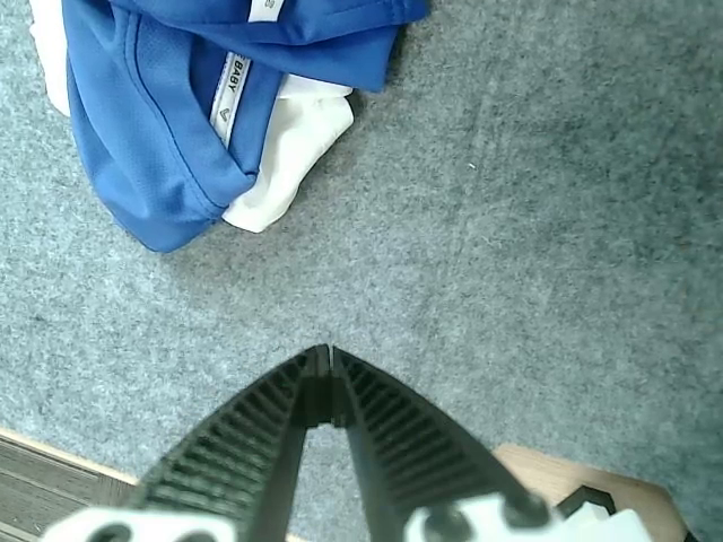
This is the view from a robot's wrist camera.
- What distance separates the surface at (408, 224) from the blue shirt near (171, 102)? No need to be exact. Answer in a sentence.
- The direct distance between the surface at (408, 224) and the blue shirt near (171, 102) works out to 0.12 m.
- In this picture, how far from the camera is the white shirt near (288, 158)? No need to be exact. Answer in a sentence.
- By my estimate, the white shirt near (288, 158) is 0.23 m from the camera.
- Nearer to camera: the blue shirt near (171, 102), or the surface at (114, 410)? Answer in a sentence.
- Of the blue shirt near (171, 102) and the surface at (114, 410), the one in front from the camera's view is the blue shirt near (171, 102).
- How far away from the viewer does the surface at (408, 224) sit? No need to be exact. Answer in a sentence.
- In this image, the depth of the surface at (408, 224) is roughly 0.25 m.
